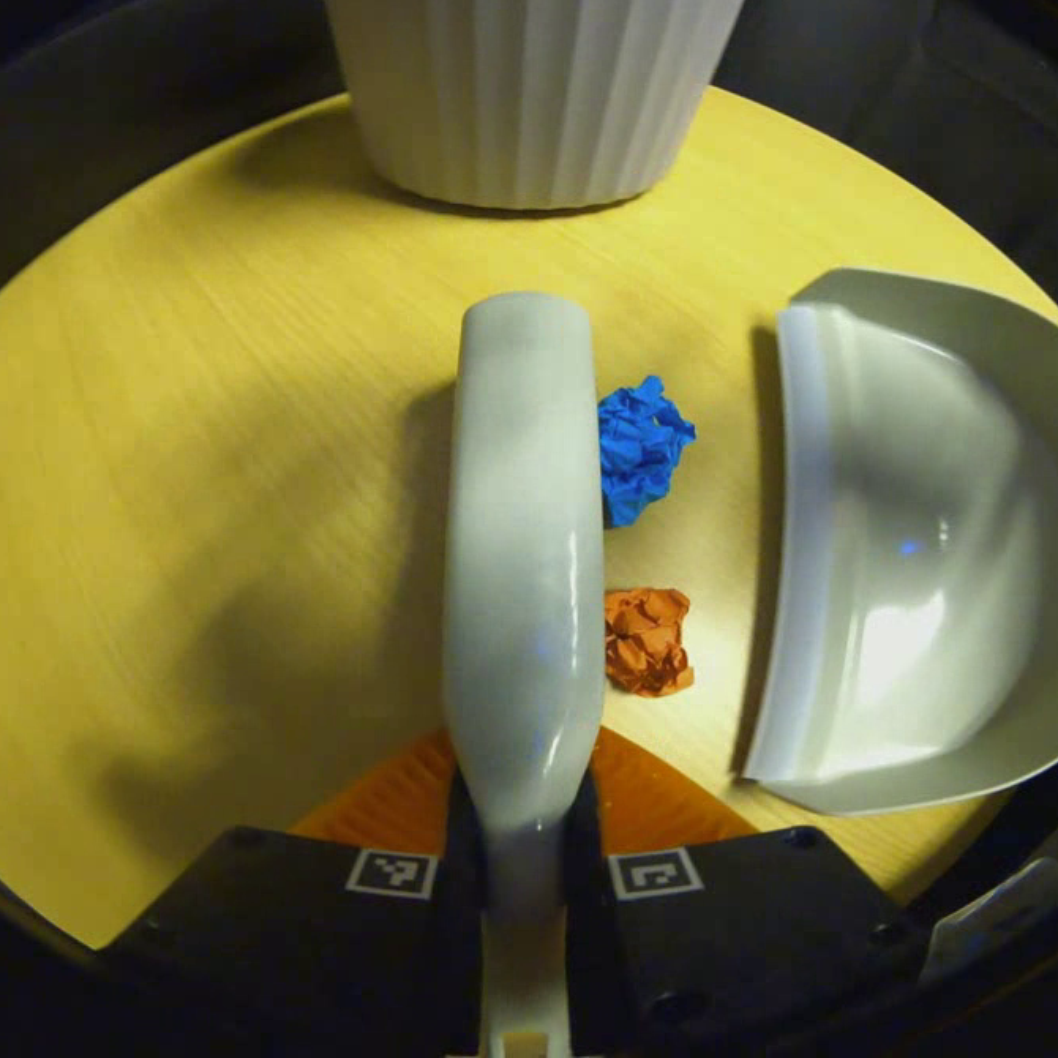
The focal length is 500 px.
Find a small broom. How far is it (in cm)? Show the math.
Position in the image: (523, 553)
Endpoints: (442, 675), (604, 675)
Size in pixels = 604 - 442 = 162 px
True size ≈ 3.5 cm
Distance = focal length · true size / size in pixels = 500 · 3.5 / 162 = 10.8 cm
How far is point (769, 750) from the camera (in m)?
0.135
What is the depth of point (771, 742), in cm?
13.6
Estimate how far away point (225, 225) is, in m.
0.212
